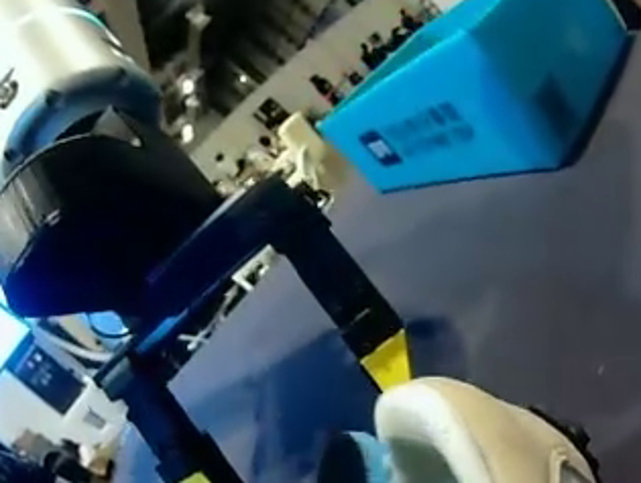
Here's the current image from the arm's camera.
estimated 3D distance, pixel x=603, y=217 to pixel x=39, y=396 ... 486.0 cm
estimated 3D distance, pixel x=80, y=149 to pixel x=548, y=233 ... 30.2 cm
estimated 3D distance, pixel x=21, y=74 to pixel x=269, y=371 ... 40.6 cm
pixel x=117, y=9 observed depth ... 563.0 cm
